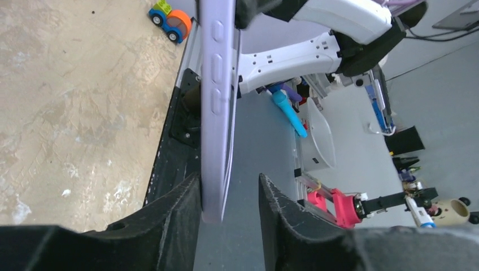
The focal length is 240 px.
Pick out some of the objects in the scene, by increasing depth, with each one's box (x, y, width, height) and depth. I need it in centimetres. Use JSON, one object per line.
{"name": "toy car", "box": [149, 0, 42, 44], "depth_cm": 56.5}
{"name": "white plastic bin", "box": [298, 98, 38, 74], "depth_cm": 108.4}
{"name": "beige mug", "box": [431, 199, 39, 28], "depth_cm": 186.1}

